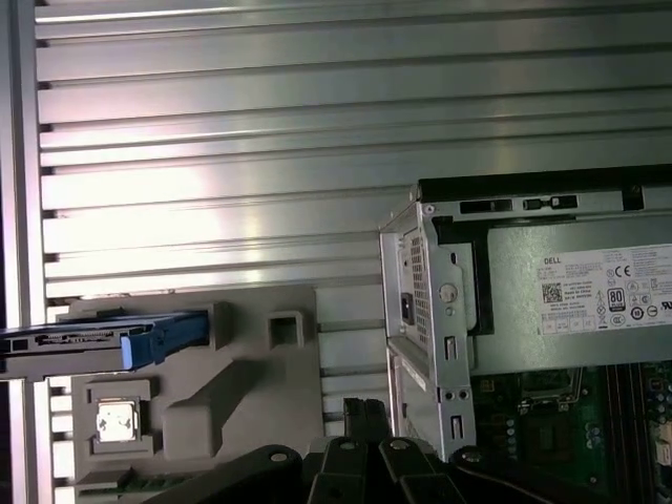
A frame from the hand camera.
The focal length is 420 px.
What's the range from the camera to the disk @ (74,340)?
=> 21.5 centimeters
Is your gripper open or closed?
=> Closed
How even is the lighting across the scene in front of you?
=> Uneven, with bright glare at left
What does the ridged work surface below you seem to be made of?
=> It seems to be made of bare, shiny metal.
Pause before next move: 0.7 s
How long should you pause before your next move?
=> I should pause for 0.7 s before my next move.
